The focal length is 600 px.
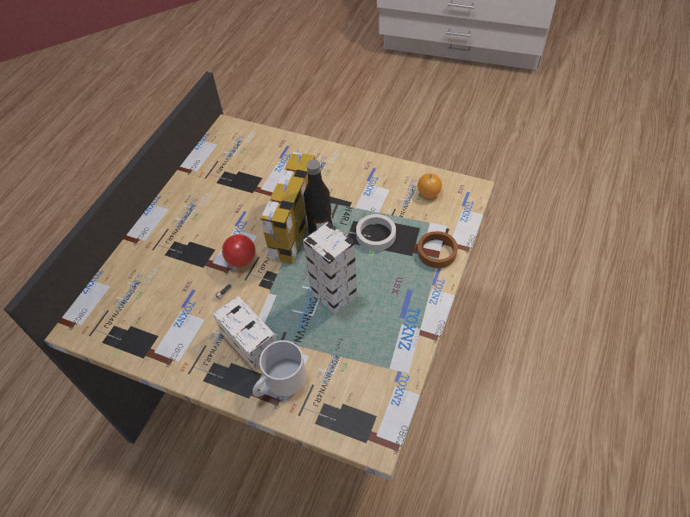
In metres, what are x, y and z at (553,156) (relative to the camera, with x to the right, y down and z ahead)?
(0.860, -0.422, 2.484)

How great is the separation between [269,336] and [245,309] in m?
0.086

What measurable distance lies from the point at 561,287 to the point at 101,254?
149.6 centimetres

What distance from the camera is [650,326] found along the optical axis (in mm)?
1995

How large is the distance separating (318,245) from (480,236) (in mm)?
1188

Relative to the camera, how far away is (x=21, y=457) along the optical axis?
1818 millimetres

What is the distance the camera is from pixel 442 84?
2791 millimetres

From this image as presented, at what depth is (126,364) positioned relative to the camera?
1.287 metres

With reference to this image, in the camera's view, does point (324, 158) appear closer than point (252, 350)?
No

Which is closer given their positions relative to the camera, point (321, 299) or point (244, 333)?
point (244, 333)

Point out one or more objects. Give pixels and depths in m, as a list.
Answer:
- box (287, 210): 1.327 m

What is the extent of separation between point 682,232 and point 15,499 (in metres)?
2.389

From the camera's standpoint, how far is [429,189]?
1492 mm

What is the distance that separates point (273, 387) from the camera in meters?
1.202

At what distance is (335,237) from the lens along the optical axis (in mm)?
1214

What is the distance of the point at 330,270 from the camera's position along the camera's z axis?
3.955 ft

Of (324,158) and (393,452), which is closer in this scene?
(393,452)

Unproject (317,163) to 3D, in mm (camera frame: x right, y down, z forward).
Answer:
(-59, -205, 1297)
